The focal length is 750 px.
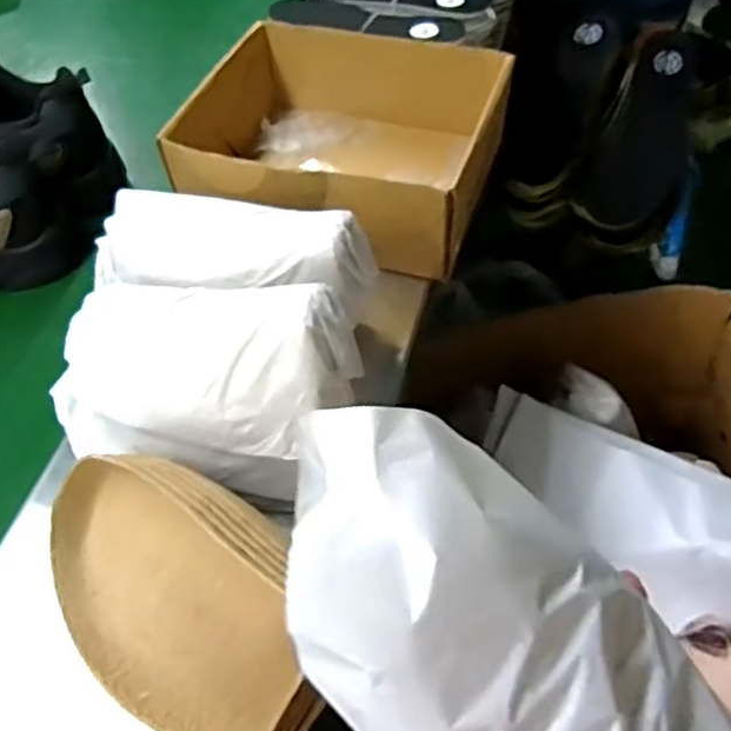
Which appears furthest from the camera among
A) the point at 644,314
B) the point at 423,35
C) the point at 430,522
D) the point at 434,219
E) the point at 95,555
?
the point at 644,314

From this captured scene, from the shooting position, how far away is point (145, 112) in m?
0.92

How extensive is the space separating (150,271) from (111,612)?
23.9 cm

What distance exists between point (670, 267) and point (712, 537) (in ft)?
1.41

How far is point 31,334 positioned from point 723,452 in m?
0.92

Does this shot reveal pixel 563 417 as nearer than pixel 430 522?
No

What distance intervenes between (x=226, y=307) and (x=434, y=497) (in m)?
0.28

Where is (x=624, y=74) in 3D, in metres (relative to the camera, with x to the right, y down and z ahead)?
(0.354, -0.398, 1.019)

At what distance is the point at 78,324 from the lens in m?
0.52

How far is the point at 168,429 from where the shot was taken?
479mm

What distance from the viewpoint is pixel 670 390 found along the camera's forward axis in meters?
1.03

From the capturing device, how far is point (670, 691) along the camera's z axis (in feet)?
0.78

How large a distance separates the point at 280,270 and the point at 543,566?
344 millimetres

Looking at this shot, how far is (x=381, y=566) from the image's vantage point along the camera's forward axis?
0.680ft

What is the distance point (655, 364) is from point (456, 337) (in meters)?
0.27

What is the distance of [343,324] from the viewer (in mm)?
462

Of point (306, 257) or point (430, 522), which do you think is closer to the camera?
point (430, 522)

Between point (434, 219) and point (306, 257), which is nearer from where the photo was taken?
point (306, 257)

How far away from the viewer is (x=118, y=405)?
49.8cm

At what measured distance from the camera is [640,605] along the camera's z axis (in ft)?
0.82

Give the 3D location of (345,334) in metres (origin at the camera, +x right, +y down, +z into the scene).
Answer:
(-0.013, -0.019, 0.468)

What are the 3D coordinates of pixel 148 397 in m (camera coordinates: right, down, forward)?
(-0.140, 0.020, 0.485)

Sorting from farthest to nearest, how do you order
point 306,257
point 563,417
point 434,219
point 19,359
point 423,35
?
point 563,417 → point 423,35 → point 19,359 → point 434,219 → point 306,257
